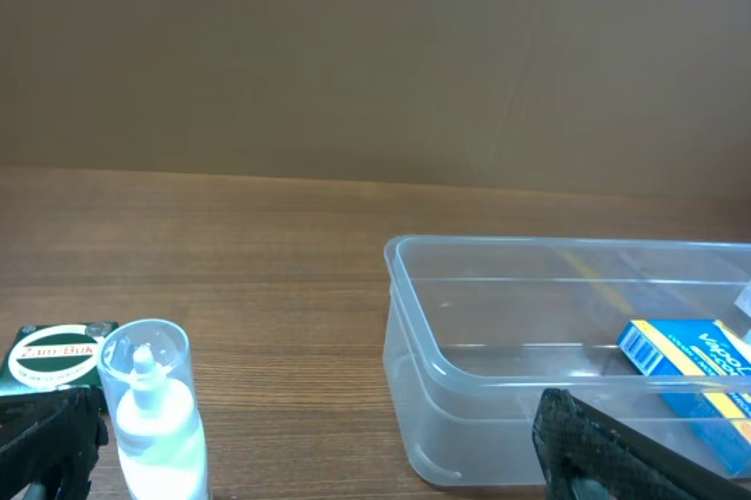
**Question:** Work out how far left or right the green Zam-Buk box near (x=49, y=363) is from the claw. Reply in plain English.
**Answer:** Close to 17.0 cm left.

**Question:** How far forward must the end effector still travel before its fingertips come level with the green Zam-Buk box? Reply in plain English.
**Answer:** Roughly 15.0 cm.

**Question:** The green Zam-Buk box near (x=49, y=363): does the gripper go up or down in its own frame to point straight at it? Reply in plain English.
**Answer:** It's down.

